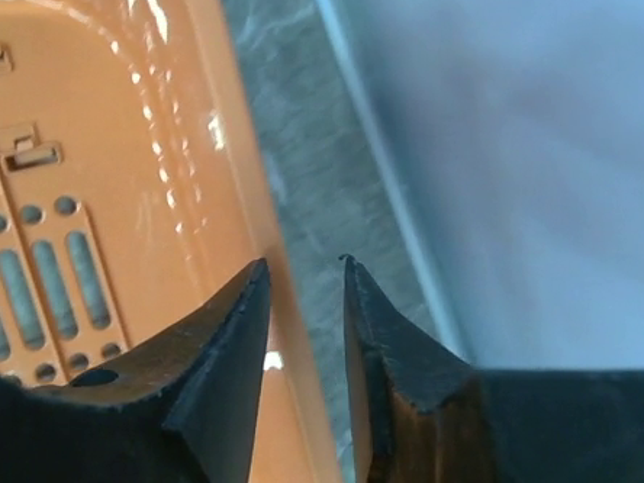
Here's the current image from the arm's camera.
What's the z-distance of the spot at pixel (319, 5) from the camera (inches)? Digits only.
12.4
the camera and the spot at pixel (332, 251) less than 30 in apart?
Yes.
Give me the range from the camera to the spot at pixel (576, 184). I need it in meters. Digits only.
0.237
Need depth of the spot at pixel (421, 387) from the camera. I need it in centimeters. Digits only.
7.2
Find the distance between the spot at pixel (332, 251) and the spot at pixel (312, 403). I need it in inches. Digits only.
7.4
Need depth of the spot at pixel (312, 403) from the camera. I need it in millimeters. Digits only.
156
